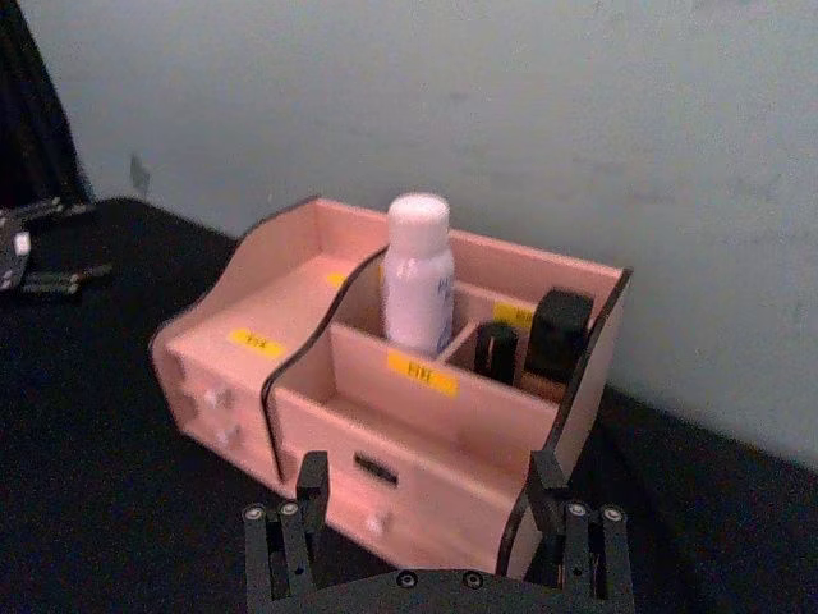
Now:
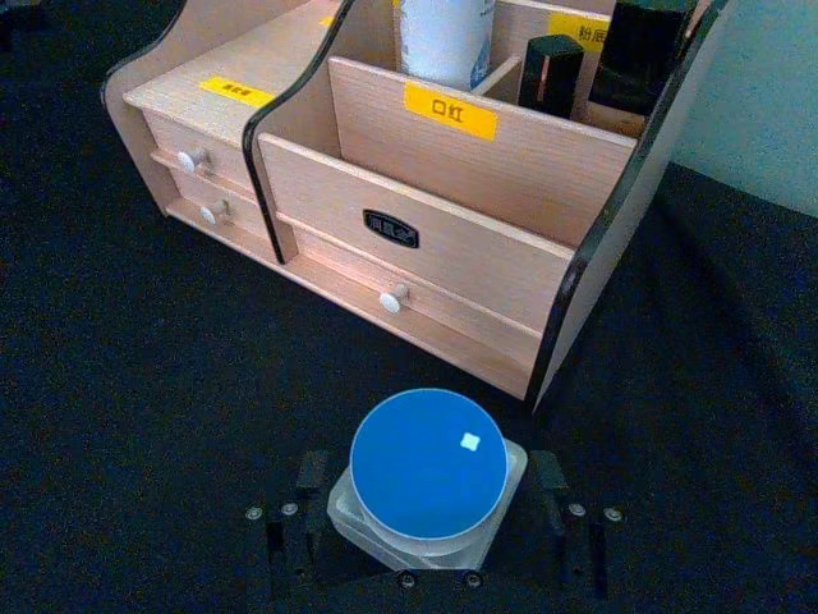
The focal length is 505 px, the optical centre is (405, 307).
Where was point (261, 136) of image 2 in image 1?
[277, 390]
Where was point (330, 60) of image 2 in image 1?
[331, 327]
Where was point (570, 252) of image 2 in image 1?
[511, 502]
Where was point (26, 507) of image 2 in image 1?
out of view
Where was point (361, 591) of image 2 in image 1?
on the gripper
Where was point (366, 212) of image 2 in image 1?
[357, 455]
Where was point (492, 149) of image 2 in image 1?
[455, 401]
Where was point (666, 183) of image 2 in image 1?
[604, 405]
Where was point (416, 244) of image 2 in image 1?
[396, 483]
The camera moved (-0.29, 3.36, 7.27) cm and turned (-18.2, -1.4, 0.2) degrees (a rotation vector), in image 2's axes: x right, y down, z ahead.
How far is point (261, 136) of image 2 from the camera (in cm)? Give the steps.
Match in image 1: (277, 390)
Lens distortion: small
Without the rotation = (277, 390) rotated by (18.2, 1.4, -0.2) degrees = (290, 229)
Disparity in y = 229 − 136 = 93 px
Pixels from centre = 229 − 307 = -78 px
Depth = (focal length × move down − pixels from centre × move ahead) ÷ disparity = (505 × 3.36 − (-78) × 7.27) ÷ 93 = (1696.8 − (-567.06)) ÷ 93 = 2263.86 ÷ 93 = 24.3 cm
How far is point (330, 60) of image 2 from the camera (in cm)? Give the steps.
Match in image 1: (331, 327)
Lens distortion: small
Without the rotation = (331, 327) rotated by (18.2, 1.4, -0.2) degrees = (341, 163)
Disparity in y = 163 − 60 = 103 px
Pixels from centre = 163 − 307 = -144 px
Depth = (focal length × move down − pixels from centre × move ahead) ÷ disparity = (505 × 3.36 − (-144) × 7.27) ÷ 103 = (1696.8 − (-1046.88)) ÷ 103 = 2743.68 ÷ 103 = 26.6 cm
